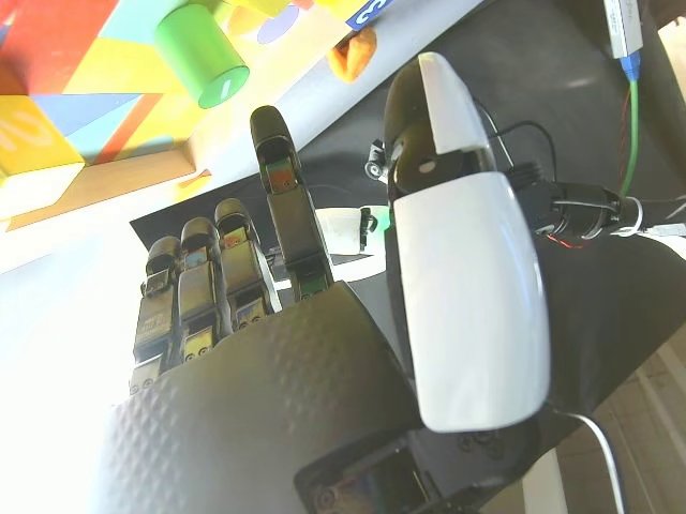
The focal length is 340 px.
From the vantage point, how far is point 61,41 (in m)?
0.094

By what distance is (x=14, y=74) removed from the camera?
9.3 cm
